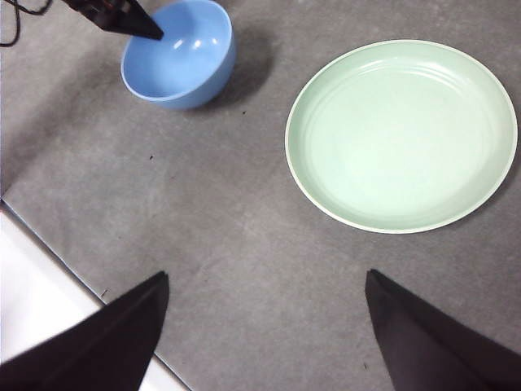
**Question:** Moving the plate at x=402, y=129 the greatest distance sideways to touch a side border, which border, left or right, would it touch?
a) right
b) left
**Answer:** b

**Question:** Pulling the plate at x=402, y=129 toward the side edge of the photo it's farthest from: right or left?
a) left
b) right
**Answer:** a

